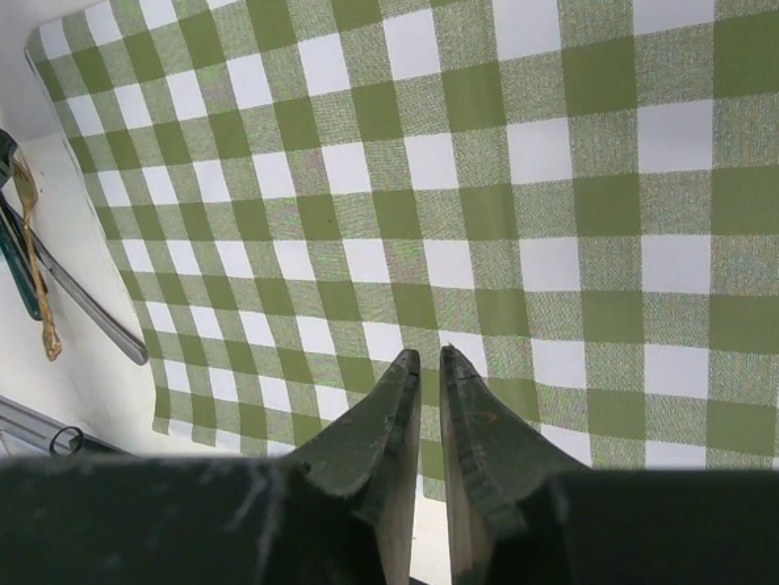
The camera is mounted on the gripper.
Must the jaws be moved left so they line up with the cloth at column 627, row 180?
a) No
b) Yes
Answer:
a
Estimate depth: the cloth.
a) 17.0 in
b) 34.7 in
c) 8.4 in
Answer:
c
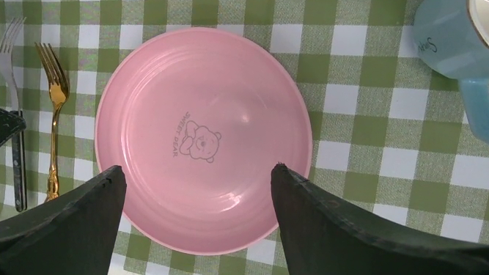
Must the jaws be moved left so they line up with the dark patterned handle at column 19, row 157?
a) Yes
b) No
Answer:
a
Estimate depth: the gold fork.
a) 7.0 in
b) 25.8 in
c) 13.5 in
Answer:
c
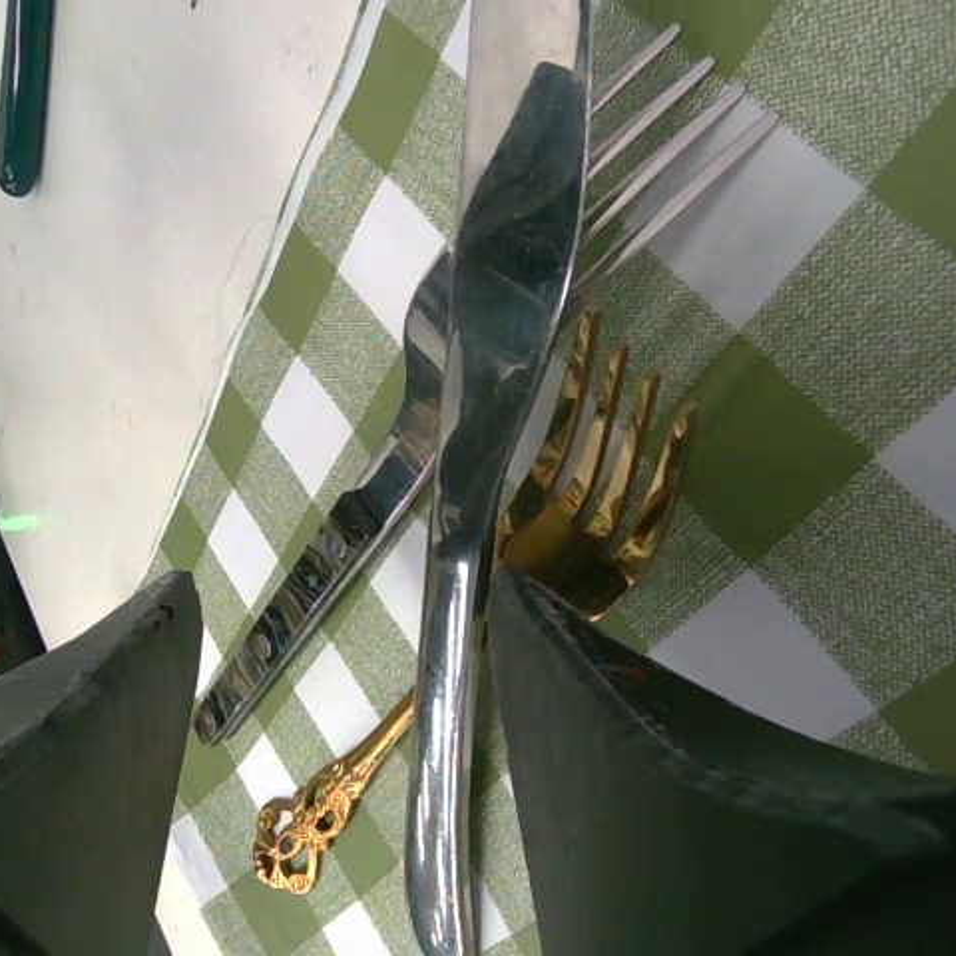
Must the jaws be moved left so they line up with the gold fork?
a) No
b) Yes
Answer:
a
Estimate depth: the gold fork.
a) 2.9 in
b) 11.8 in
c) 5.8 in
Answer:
c
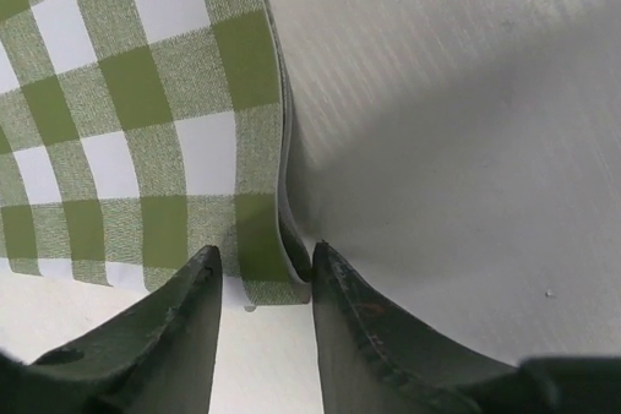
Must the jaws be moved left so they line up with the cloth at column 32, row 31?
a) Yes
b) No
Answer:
a
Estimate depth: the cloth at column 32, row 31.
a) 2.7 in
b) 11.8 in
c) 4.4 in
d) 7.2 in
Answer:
d
